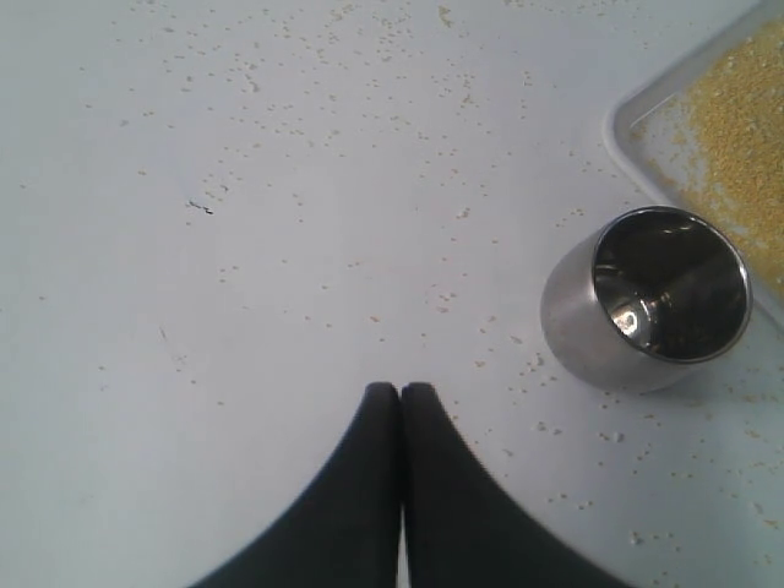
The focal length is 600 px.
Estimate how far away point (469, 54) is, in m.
0.39
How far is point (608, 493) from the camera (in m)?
0.29
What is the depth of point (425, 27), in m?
0.39
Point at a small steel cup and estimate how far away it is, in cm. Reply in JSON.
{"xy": [646, 300], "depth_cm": 31.2}
